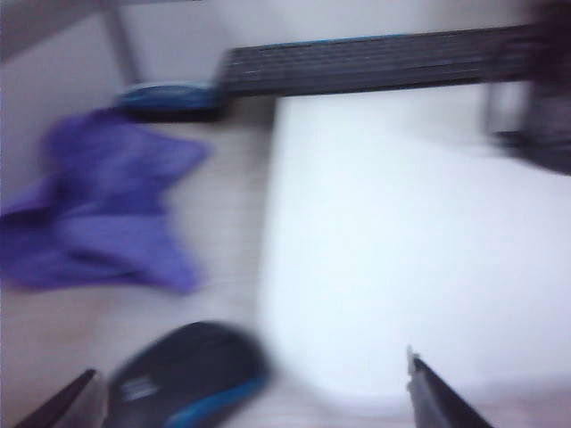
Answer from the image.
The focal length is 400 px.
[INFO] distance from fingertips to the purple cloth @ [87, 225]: 0.243 m.
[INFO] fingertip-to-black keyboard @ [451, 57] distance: 0.423 m.
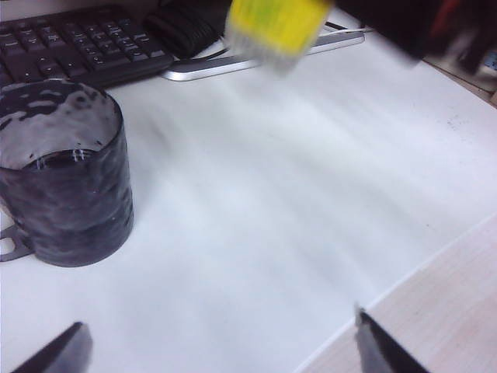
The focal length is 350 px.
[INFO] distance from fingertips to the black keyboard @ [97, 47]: 0.360 m.
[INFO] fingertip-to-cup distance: 0.132 m.
